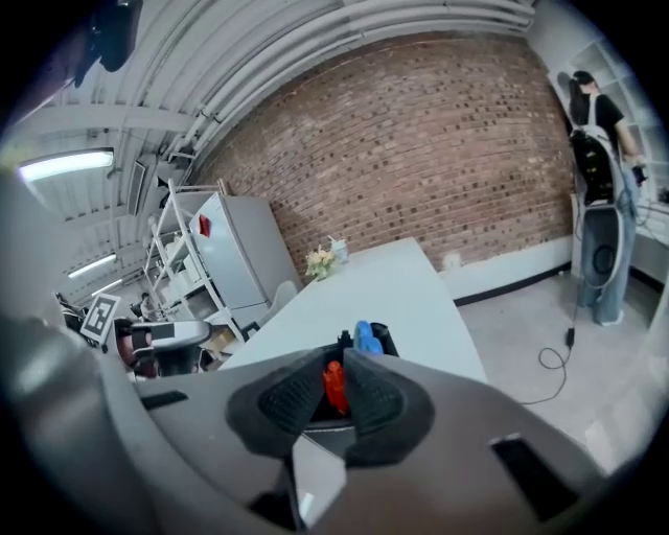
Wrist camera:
Input: depth of the surface at (231, 284)
Give it in cm. Leave out the unit.
Output: 111.4
Input: Quick one: how much further out is the surface at (224, 239) than the surface at (448, 323) (cm)? Leave out the unit.
Output: 71.8
Input: Tell me how far into the scene the surface at (376, 181) sits, measured from the camera. Give it in cm. Leave out the unit.
Output: 111.9
Input: Tell me how far into the scene the surface at (203, 358) sits, measured from the camera. Give it in cm. Leave out the unit.
Output: 153.1
